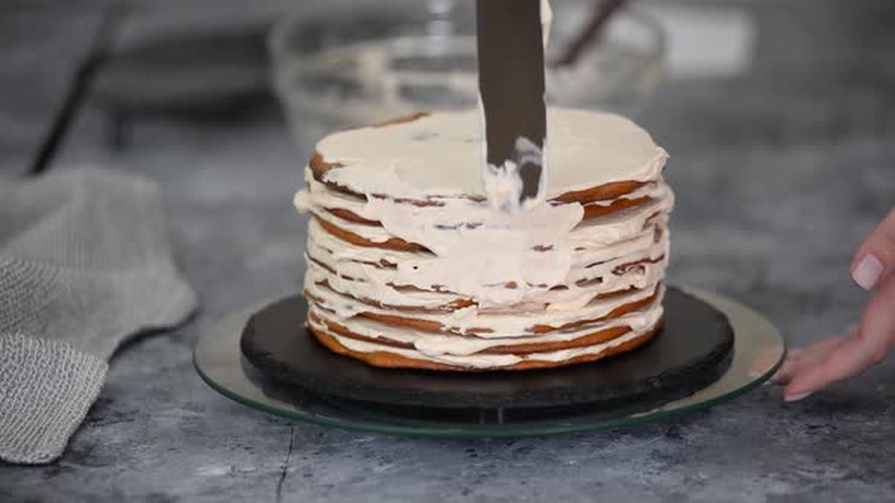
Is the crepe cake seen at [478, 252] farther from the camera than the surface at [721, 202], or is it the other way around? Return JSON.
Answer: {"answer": "surface at [721, 202]"}
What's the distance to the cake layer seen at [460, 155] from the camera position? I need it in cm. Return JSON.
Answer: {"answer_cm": 110.5}
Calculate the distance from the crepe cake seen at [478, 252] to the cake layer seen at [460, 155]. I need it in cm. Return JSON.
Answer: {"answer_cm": 8.0}
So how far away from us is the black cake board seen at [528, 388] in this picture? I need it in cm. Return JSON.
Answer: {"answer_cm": 104.2}
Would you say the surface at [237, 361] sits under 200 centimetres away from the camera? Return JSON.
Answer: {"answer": true}
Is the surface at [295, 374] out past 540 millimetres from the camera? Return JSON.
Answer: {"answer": true}
